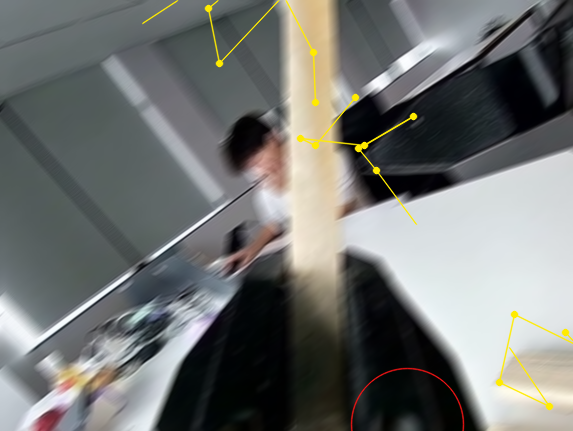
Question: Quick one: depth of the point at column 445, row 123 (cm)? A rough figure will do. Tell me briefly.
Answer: 13 cm or so.

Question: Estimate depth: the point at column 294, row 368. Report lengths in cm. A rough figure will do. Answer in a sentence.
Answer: That's 7 cm.

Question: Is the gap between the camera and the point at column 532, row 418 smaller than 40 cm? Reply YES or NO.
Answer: YES

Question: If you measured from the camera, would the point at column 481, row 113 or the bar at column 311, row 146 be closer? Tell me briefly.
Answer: The bar at column 311, row 146, I think.

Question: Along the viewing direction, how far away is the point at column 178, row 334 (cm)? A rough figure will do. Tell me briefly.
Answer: 108 cm or so.

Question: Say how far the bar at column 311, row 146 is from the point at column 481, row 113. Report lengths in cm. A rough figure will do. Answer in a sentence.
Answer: The distance is about 8 cm.

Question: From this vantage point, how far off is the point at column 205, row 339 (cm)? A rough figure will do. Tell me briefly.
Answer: 6 cm, roughly.

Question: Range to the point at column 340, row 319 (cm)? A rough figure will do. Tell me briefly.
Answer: About 8 cm.

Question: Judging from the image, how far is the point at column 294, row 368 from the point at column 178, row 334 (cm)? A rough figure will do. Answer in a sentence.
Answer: My estimate is 111 cm.

